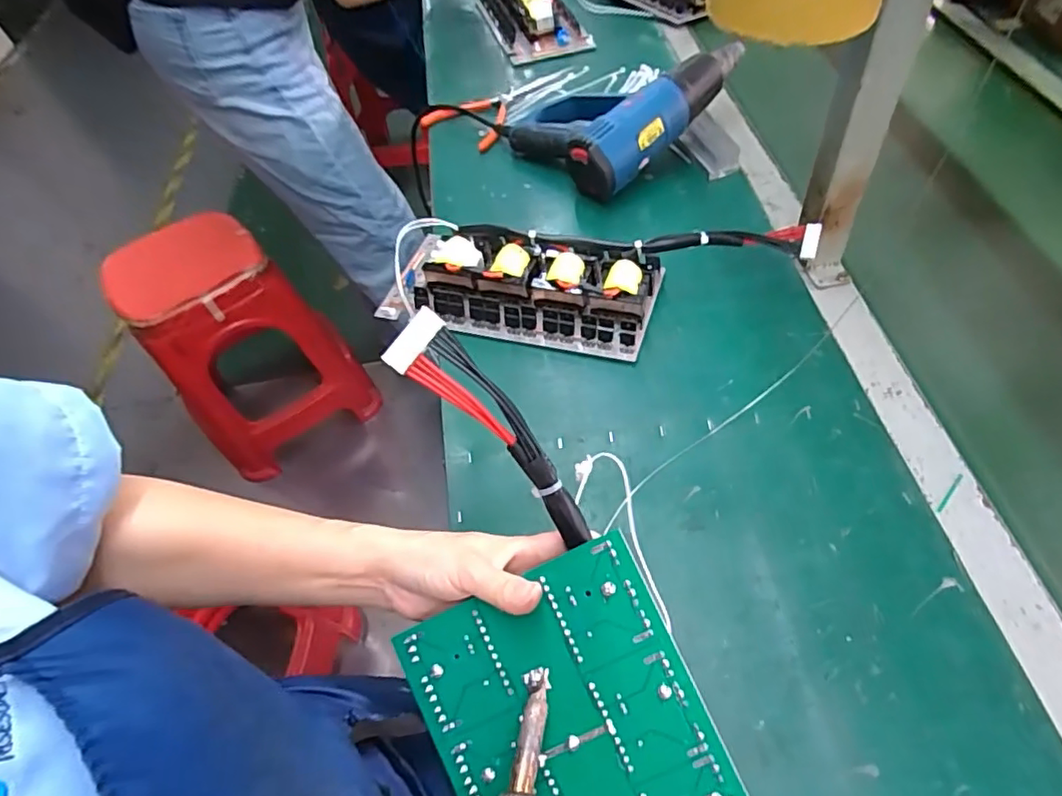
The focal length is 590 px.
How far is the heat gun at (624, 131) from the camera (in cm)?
77.0
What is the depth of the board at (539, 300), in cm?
61.1
